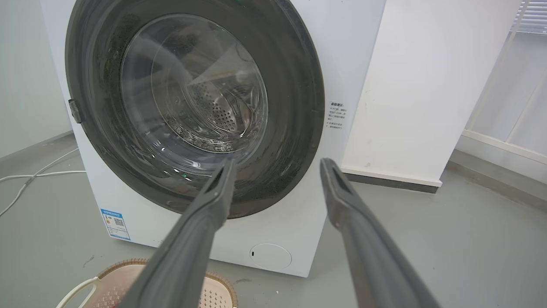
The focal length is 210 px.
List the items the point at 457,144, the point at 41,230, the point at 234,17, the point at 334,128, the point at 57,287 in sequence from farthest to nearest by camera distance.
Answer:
the point at 457,144, the point at 41,230, the point at 57,287, the point at 334,128, the point at 234,17

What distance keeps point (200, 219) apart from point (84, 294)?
71.5 centimetres

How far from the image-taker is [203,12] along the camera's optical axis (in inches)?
13.06

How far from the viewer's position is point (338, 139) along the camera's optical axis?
1.341 ft

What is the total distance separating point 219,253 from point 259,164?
34.2 centimetres

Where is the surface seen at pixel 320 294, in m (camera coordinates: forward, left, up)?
(0.585, -0.129, -0.386)

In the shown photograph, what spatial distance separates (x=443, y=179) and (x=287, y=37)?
1.355m

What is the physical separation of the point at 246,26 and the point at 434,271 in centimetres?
87.2

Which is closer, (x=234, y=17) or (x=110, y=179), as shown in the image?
(x=234, y=17)

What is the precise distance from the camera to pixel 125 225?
24.33 inches

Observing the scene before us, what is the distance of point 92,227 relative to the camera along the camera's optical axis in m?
0.721

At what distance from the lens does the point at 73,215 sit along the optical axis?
764 mm

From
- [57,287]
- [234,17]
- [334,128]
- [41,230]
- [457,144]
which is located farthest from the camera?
[457,144]

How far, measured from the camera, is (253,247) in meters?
0.582

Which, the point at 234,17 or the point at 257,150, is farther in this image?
the point at 257,150

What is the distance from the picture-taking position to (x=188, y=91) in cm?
45.4

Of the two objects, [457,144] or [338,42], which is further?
[457,144]

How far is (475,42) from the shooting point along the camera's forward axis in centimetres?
78.8

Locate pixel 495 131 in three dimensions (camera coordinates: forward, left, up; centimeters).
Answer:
(125.6, -136.0, 13.6)

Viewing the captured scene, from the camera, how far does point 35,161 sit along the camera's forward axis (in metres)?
1.035

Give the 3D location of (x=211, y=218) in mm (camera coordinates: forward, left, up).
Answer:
(87, 25, -26)

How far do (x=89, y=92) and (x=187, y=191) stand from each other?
274 millimetres

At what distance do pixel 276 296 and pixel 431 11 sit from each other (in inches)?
43.49
